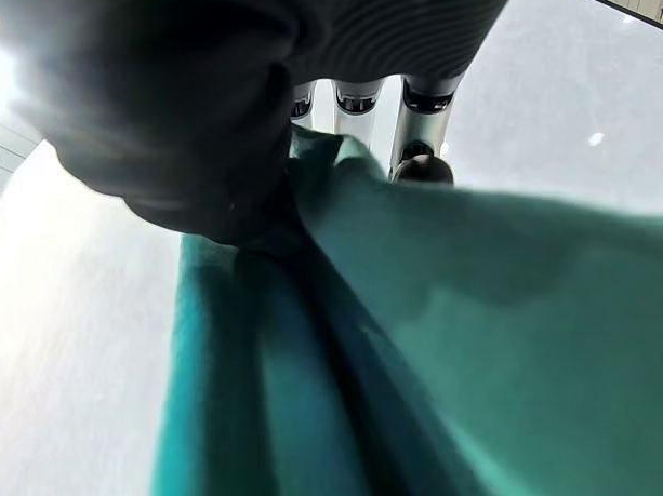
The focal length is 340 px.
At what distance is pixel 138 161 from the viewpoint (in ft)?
0.207

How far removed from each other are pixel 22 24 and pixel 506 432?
0.143 meters

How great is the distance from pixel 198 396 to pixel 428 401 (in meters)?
0.060

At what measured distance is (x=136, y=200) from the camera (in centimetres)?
7.4

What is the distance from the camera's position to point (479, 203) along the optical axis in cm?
10.7

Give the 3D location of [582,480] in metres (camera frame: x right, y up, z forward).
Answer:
(0.079, -0.073, 0.107)

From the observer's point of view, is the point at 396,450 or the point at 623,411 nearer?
the point at 396,450

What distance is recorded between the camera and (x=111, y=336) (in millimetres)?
446

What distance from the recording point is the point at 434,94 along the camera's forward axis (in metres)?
0.105

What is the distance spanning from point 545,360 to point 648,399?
0.030 m

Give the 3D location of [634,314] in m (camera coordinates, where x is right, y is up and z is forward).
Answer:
(0.103, -0.023, 0.120)

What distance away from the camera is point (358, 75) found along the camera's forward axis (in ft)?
0.271

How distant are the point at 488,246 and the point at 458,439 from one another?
56 mm

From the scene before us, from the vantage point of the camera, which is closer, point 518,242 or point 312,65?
point 312,65

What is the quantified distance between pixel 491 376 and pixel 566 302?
0.040 m

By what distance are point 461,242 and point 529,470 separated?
0.243 feet

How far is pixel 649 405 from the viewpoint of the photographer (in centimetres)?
10.6

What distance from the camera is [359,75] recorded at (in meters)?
0.083

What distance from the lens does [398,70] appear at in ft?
0.275

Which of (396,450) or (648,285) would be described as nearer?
(396,450)

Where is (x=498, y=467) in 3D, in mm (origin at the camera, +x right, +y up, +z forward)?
(51, -67, 104)
